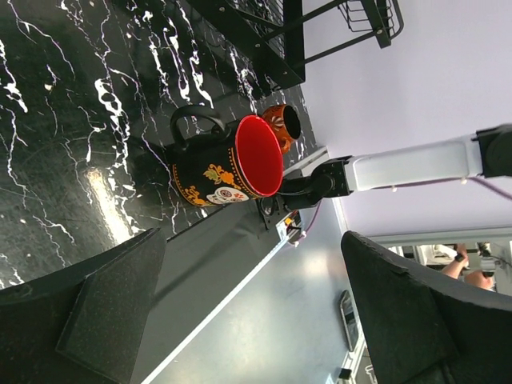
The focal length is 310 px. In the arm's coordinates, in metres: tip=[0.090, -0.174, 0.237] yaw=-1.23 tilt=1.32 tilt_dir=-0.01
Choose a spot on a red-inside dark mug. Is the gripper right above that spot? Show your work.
Red-inside dark mug: at (232, 163)
Spot straight below the gripper: (45, 255)
Offset right in the picture ≈ 0.134 m
Offset up in the picture ≈ 0.111 m
Picture right, in the arm's axes = (cos(yaw), sin(yaw)) = (cos(-1.23), sin(-1.23)) = (0.334, -0.942)
Picture up, in the arm's axes = (-sin(yaw), cos(yaw)) = (0.942, 0.334)
Move = offset right × picture right + offset up × picture up = 0.134 × (0.334, -0.942) + 0.111 × (0.942, 0.334) = (0.149, -0.089) m
Goal = tip + move = (0.090, -0.174) + (0.149, -0.089) = (0.239, -0.263) m
Distance to move = √(0.149² + (-0.089)²) = 0.174 m
Lined up (within 0.02 m)? 0.174 ≥ 0.02, so no
